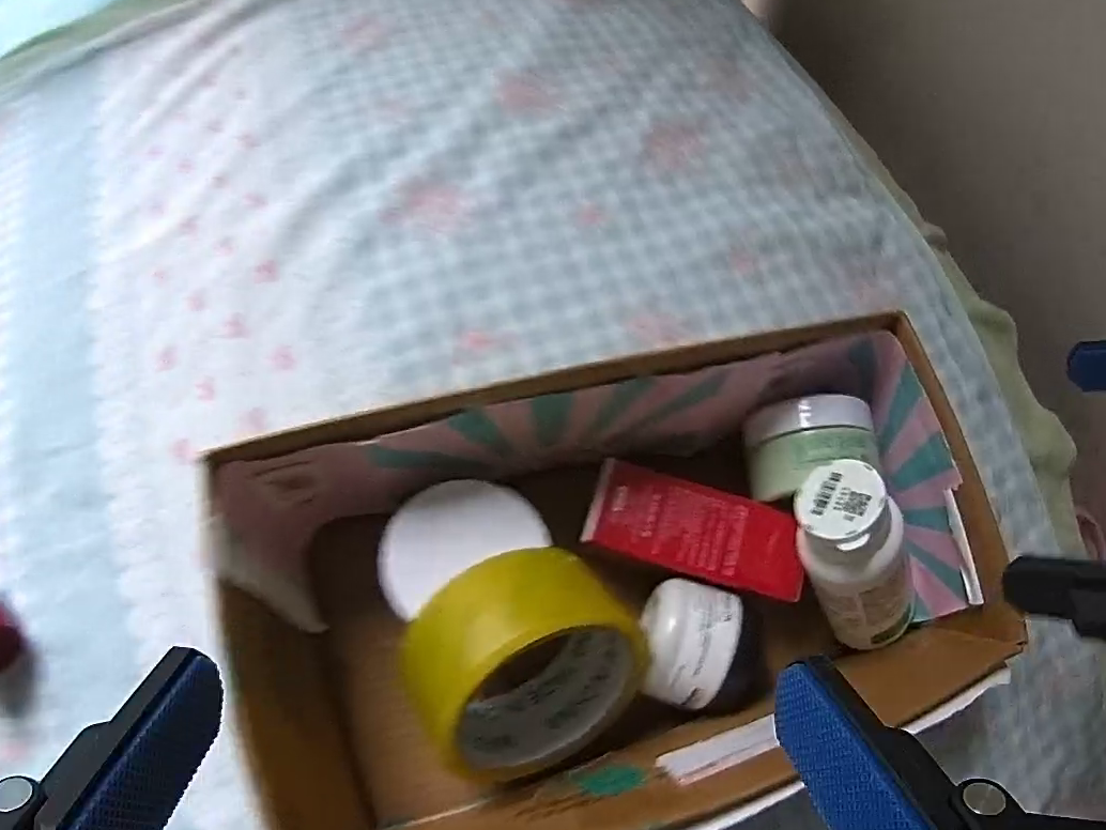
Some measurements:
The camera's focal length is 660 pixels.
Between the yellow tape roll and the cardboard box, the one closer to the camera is the yellow tape roll.
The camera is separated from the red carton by 11.6 in.
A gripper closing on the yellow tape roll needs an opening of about 3.6 in.
